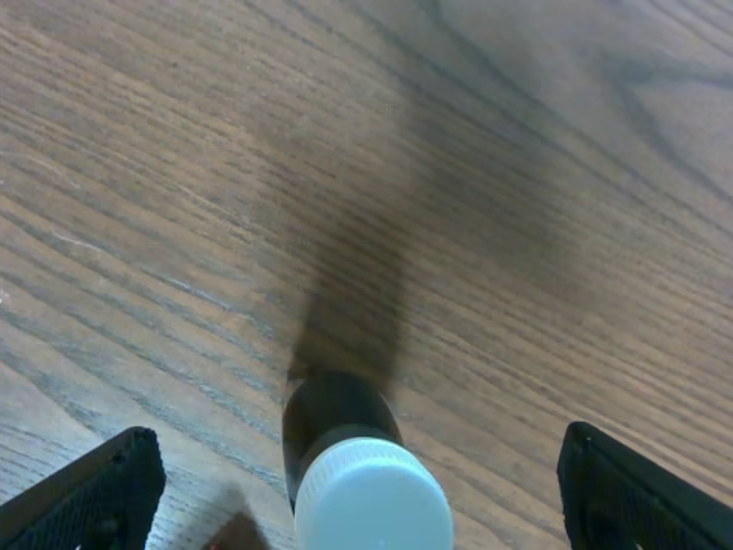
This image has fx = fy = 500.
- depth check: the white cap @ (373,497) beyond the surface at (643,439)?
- No.
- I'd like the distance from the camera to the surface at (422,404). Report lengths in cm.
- 20.8 cm.
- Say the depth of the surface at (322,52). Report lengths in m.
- 0.221 m.
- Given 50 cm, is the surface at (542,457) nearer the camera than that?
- Yes.
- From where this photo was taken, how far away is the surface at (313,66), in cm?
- 21.9 cm.
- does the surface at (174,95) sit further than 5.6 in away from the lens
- Yes.
